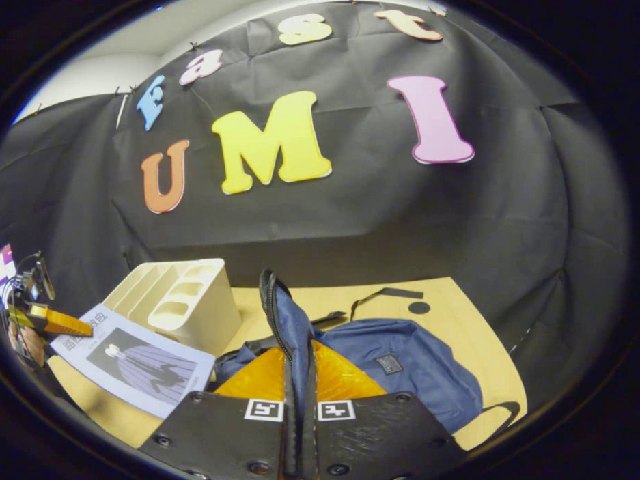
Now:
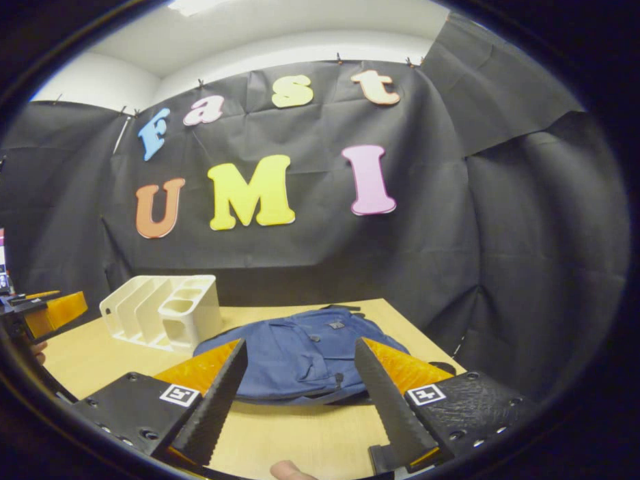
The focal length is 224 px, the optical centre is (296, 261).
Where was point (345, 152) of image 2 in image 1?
[392, 83]
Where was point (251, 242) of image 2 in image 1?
[276, 206]
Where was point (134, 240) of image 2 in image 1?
[146, 218]
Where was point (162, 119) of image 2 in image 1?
[158, 86]
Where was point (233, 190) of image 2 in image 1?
[245, 141]
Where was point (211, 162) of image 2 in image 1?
[214, 114]
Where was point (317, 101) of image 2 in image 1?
[338, 35]
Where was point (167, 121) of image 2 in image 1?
[163, 86]
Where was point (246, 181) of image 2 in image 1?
[260, 128]
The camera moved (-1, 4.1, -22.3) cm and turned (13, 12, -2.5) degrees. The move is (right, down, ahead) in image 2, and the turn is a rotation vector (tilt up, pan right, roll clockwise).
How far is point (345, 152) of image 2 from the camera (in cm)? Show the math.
In image 1: (392, 83)
Lens distortion: too large to triangulate
Depth ≈ 73.9 cm
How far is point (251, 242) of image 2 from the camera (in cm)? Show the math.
In image 1: (276, 206)
Lens distortion: too large to triangulate
Depth ≈ 83.9 cm
